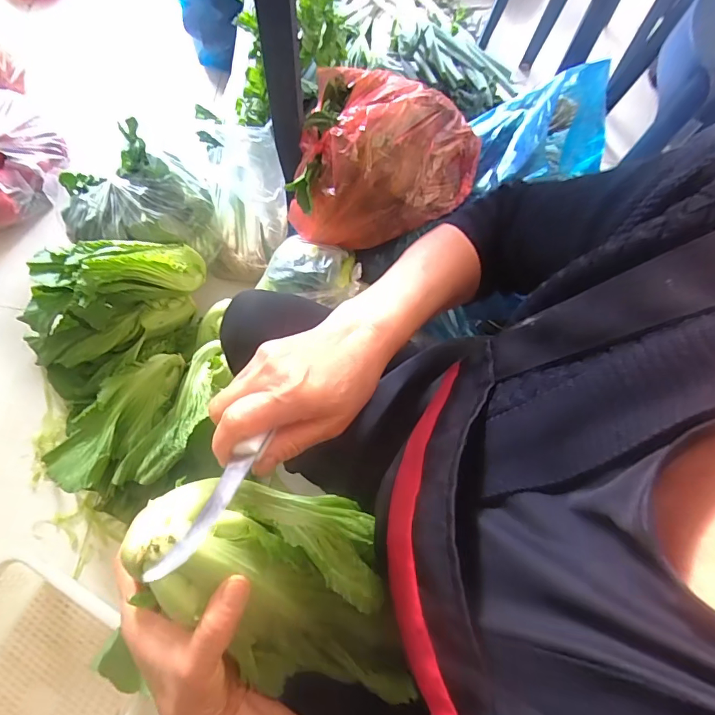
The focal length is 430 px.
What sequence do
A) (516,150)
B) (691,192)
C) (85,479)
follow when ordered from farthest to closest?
(516,150), (85,479), (691,192)

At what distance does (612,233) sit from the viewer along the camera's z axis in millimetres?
273

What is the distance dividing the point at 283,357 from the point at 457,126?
0.60 m

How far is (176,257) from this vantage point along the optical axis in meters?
0.78

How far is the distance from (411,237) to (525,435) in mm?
559

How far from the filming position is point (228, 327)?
1.532 ft

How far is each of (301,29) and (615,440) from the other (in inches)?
30.67

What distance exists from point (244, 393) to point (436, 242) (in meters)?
0.21

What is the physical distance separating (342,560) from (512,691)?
0.469 feet

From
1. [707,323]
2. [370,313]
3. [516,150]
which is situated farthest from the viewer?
[516,150]

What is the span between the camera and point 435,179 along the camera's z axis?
69.7cm

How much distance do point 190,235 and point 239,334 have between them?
0.49 metres

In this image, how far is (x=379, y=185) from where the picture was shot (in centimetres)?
67.8

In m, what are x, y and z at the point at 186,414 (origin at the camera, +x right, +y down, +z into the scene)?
(-0.294, 0.097, 0.715)

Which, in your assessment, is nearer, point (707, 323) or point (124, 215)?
point (707, 323)

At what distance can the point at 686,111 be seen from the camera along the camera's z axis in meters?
0.66

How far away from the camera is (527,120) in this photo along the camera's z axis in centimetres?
78.0

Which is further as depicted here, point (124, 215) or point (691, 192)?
point (124, 215)

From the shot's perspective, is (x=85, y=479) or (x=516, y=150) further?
(x=516, y=150)

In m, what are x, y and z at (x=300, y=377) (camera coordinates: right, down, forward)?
(-0.037, 0.012, 0.266)

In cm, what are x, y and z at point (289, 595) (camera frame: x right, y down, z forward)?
(-4.7, 16.0, 28.6)

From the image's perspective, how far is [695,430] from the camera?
7.18 inches

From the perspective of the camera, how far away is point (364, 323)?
0.31 metres
